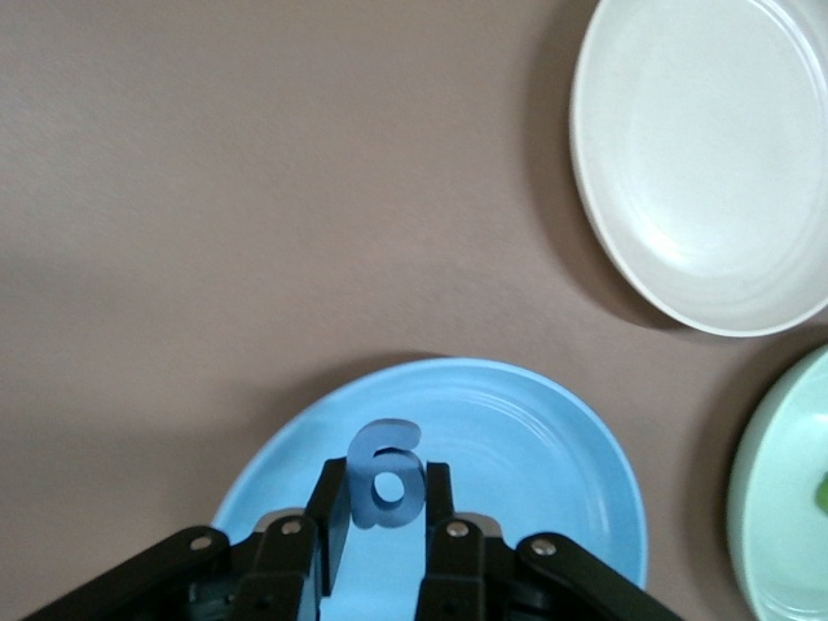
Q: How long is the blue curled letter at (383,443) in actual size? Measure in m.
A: around 0.033 metres
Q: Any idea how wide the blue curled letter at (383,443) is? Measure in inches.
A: About 0.9 inches.
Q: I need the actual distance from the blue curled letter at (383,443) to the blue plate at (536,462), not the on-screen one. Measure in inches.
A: Just about 4.5 inches.
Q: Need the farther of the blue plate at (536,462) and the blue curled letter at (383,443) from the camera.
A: The blue plate, it's more distant.
